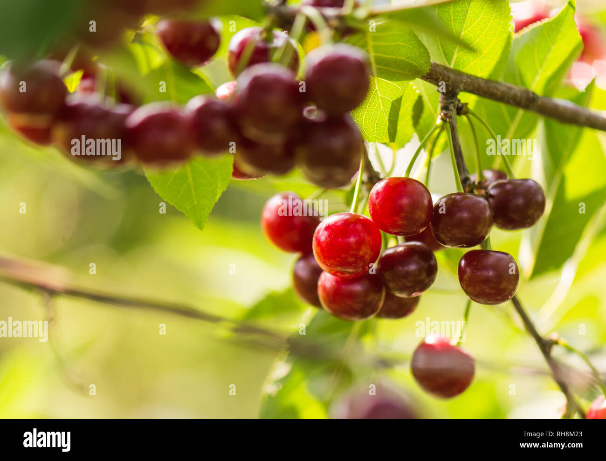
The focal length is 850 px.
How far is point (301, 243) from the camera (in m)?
0.34
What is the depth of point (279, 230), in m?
0.34
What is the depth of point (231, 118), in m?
0.21
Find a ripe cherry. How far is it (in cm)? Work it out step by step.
Position in the image: (268, 103)
Edge pixels: (266, 64), (269, 143)
Span in pixels = √((269 - 266)² + (143 - 64)²) = 79 px
Real span ≈ 1.9 cm
Distance = focal length × real span / span in pixels = 850 × 1.9 / 79 = 20.4 cm
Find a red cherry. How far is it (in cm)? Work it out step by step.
Position in the image: (258, 49)
Edge pixels: (227, 51), (296, 47)
Span in pixels = √((296 - 227)² + (51 - 47)²) = 69 px
Real span ≈ 2.0 cm
Distance = focal length × real span / span in pixels = 850 × 2.0 / 69 = 24.6 cm
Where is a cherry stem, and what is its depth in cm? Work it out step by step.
Position in the image: (454, 160)
Edge pixels: (448, 124), (460, 191)
Span in pixels = √((460 - 448)² + (191 - 124)²) = 68 px
Real span ≈ 2.4 cm
Distance = focal length × real span / span in pixels = 850 × 2.4 / 68 = 30.0 cm
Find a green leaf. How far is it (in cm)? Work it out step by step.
Position in the image: (389, 79)
Edge pixels: (379, 141), (398, 22)
Span in pixels = √((398 - 379)² + (141 - 22)²) = 121 px
Real span ≈ 3.8 cm
Distance = focal length × real span / span in pixels = 850 × 3.8 / 121 = 26.7 cm
